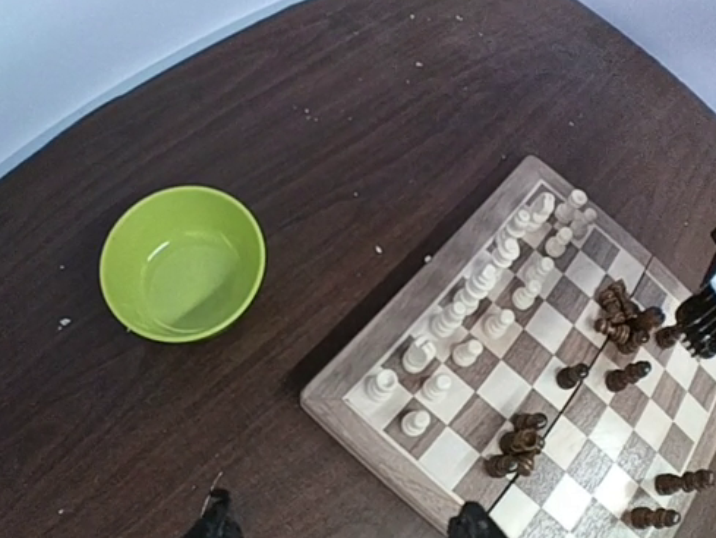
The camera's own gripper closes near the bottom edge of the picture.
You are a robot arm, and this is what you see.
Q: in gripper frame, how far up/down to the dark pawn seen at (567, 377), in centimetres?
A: Move the gripper 11.1 centimetres down.
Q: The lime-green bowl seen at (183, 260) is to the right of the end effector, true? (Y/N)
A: N
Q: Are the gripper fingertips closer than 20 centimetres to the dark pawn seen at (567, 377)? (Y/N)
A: N
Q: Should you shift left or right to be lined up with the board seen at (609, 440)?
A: Going by the photo, right.
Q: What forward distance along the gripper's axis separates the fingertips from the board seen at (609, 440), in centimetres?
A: 16.8 centimetres forward.
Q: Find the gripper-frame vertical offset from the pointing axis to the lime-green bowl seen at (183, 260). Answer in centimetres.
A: Go 5.2 centimetres down.
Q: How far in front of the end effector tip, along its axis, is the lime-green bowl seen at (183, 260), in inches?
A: Something like 10.2 inches.
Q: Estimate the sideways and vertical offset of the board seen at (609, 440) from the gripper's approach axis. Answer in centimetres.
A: You'd move 19.1 centimetres right and 15.1 centimetres down.
